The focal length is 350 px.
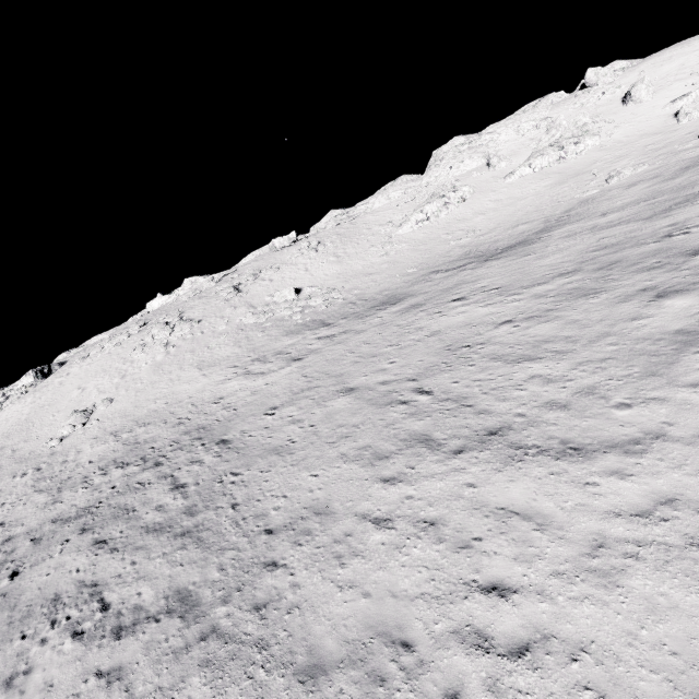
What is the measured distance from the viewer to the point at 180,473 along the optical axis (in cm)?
1582

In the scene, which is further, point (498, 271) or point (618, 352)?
point (498, 271)

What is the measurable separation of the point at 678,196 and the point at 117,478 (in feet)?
126

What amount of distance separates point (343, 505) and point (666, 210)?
26.2m

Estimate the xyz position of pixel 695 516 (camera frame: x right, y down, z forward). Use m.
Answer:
(7.11, 3.43, 7.19)

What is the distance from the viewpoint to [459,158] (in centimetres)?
5734

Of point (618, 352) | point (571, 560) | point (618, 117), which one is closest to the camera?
point (571, 560)

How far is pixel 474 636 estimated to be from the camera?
6.70 m

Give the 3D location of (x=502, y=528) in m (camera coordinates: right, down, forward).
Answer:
(3.68, 4.28, 8.38)

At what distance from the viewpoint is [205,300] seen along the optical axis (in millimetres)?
43656

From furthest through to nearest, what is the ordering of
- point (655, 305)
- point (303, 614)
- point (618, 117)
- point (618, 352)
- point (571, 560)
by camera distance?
point (618, 117), point (655, 305), point (618, 352), point (303, 614), point (571, 560)

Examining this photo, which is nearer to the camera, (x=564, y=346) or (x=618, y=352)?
(x=618, y=352)

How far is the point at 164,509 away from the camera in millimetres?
13742

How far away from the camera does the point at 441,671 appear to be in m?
6.39

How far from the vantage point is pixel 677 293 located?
1362 centimetres

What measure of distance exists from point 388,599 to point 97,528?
13.0 meters

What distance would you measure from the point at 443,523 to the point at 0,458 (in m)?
36.6

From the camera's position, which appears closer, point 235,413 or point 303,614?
point 303,614

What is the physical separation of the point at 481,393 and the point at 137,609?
12724mm

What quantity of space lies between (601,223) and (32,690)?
35.3 m

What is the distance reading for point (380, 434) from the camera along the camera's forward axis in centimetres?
1312

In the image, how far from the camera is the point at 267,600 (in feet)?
28.7

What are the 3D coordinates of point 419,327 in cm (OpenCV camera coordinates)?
(419, -133, 2080)
